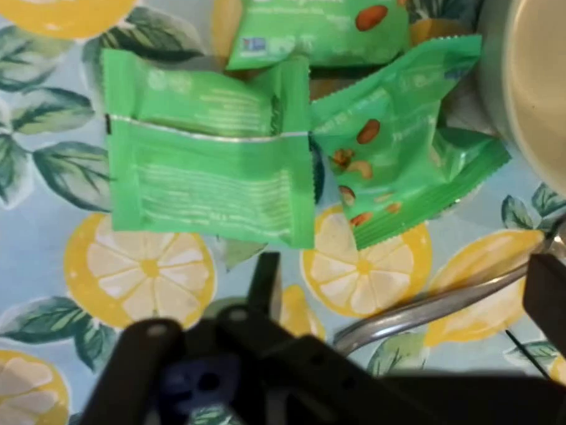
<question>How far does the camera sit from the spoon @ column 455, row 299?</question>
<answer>267 mm</answer>
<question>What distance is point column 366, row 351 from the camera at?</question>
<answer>281 mm</answer>
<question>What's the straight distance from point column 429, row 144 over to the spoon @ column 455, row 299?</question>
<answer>114 mm</answer>
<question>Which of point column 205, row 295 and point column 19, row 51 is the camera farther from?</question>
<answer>Point column 205, row 295</answer>
